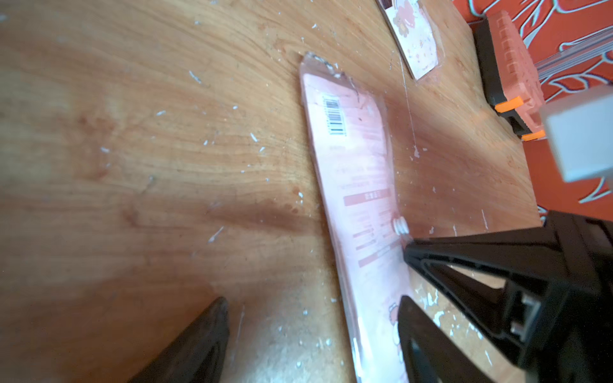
Q1. For the pink pouch at (345, 115), what's the left/right correction for the gripper?
A) 2.8 cm to the right B) 2.8 cm to the left
A1. A

Q2. How much farther forward along the tool axis is the pink pouch at (345, 115) than the fingertips?
A) 10.9 cm B) 21.2 cm C) 41.2 cm
A2. A

Q3. how about the pink pouch at (345, 115), up or down from the gripper axis in the gripper cam?
A) down B) up
A3. B

